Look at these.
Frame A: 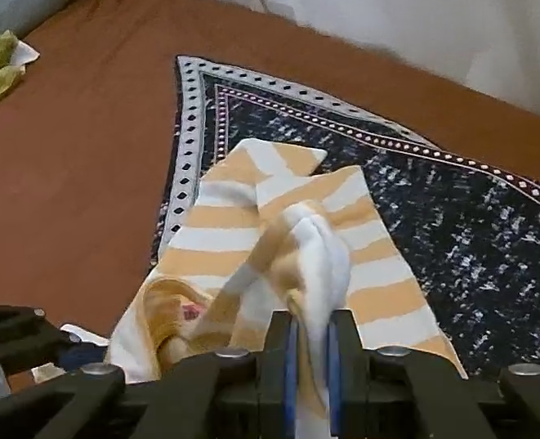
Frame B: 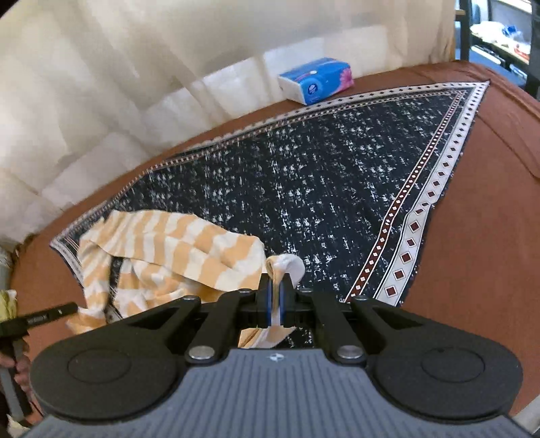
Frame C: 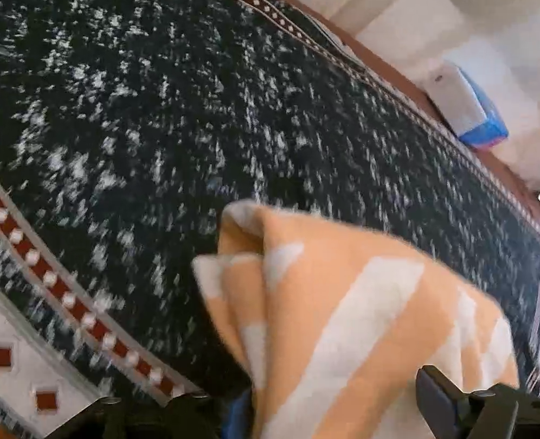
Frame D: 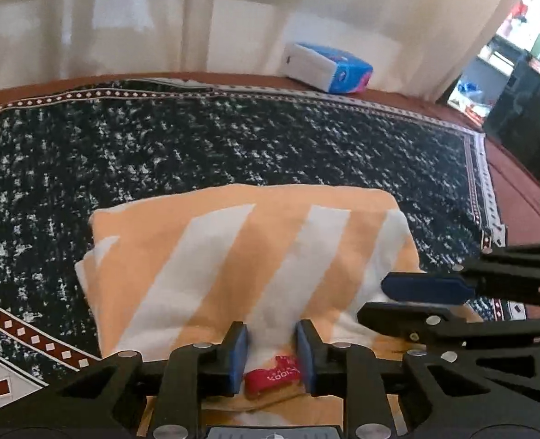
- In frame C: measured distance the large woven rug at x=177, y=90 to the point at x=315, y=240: 115 millimeters.
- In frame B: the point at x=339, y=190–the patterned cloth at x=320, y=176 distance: 38 millimeters.
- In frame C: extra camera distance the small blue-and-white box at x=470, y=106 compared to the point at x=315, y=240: 313 millimeters.
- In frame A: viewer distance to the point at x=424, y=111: 548 millimeters.
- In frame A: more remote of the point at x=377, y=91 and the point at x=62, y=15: The point at x=62, y=15.
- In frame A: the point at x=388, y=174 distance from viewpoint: 481 millimeters.
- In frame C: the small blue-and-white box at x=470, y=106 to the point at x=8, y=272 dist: 518 millimeters.
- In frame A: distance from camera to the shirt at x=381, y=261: 410 millimeters.
